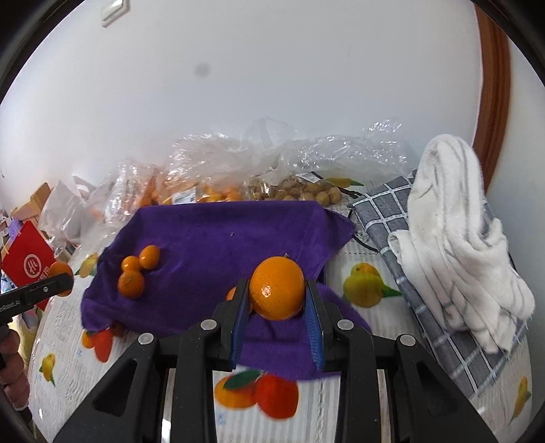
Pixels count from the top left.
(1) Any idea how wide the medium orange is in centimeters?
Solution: 3.1 centimeters
